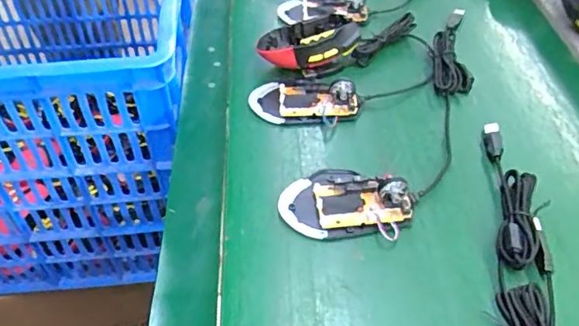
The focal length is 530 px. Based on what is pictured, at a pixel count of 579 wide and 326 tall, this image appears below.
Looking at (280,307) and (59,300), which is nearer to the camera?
(280,307)

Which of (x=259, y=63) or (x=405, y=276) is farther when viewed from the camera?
(x=259, y=63)

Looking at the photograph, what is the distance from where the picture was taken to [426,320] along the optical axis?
0.391 m

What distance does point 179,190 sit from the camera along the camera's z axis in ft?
1.556

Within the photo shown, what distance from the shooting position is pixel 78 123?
55.9cm

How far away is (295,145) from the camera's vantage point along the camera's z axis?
513 mm

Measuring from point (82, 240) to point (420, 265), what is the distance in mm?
487

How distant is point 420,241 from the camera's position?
43.8cm

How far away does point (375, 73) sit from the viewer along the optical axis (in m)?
0.582

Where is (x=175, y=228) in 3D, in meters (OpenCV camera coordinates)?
(-0.098, 0.056, 0.450)

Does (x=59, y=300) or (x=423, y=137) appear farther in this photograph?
(x=59, y=300)

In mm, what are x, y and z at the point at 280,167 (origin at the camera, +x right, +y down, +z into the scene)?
(-9, 4, 497)

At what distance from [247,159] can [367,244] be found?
14.3cm

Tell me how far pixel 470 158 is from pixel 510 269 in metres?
0.122

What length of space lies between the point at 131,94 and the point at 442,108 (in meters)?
0.322

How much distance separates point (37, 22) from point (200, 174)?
63.3 cm

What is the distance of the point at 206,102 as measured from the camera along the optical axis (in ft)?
1.808

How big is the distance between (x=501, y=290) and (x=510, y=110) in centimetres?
21.0

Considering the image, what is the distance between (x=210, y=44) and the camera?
2.058 feet

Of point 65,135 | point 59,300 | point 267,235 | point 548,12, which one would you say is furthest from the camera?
point 59,300

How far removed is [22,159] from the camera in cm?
58.9

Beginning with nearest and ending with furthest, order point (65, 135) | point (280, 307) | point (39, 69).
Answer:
point (280, 307), point (39, 69), point (65, 135)

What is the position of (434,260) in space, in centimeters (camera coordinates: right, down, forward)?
(11.6, 7.8, 42.7)
